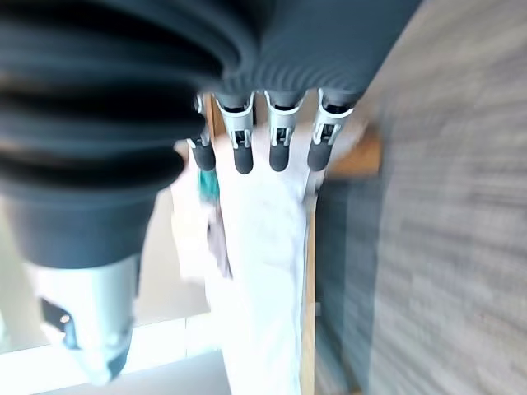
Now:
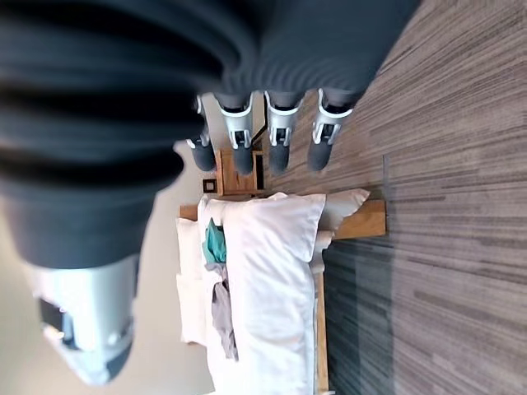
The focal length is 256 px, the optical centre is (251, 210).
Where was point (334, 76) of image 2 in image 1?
on the gripper
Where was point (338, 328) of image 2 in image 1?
[327, 259]
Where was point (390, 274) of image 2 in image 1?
[380, 206]
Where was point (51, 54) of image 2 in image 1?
on the gripper
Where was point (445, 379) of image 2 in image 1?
[422, 296]
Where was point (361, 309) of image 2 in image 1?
[350, 240]
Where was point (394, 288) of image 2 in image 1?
[382, 218]
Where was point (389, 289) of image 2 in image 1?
[377, 219]
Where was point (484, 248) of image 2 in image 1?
[476, 173]
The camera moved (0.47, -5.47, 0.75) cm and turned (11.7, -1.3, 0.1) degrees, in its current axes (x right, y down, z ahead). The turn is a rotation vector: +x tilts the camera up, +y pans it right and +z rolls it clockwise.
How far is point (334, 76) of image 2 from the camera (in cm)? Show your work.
Match in image 1: it moves with the camera, so can't triangulate
Estimated depth ≈ 8.8 cm
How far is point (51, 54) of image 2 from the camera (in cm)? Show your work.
Match in image 1: it moves with the camera, so can't triangulate
Estimated depth ≈ 5.0 cm
